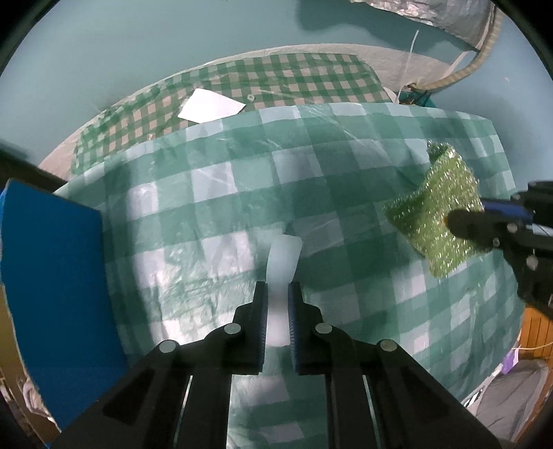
**i need the depth for the surface at 143,184
(a) 86 mm
(b) 158 mm
(c) 47 mm**
(b) 158 mm

**What distance separates the surface at 100,238 from the camera?
(a) 148 mm
(b) 79 mm
(c) 42 mm**
(a) 148 mm

**Which of the surface at 330,207 and the surface at 291,262 is the camera farther from?
(a) the surface at 291,262
(b) the surface at 330,207**
(b) the surface at 330,207

**Camera-to-surface at 441,310 range?
(a) 257 mm
(b) 148 mm
(c) 449 mm**
(b) 148 mm

